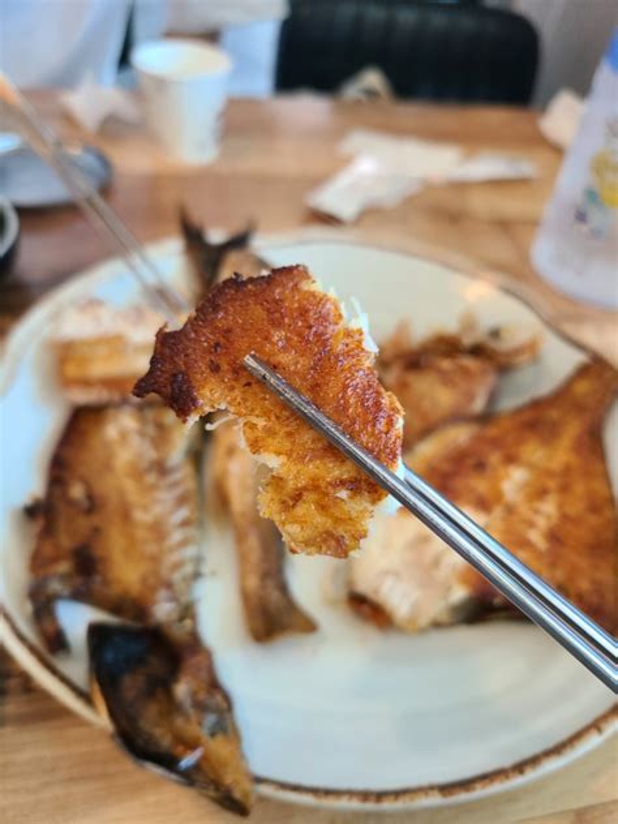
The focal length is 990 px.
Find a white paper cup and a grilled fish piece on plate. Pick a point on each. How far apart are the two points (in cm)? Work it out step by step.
White paper cup: pixel (183, 95), depth ≈ 51.7 cm
Grilled fish piece on plate: pixel (140, 584), depth ≈ 32.6 cm
Offset across the image ≈ 22.2 cm
Depth offset = 51.7 - 32.6 = 19.1 cm
Distance = sqrt(offset across the image^2 + depth offset^2) = sqrt(22.2^2 + 19.1^2) = 29.3 cm
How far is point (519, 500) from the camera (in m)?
0.358
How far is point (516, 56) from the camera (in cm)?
70.8
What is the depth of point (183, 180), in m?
0.529
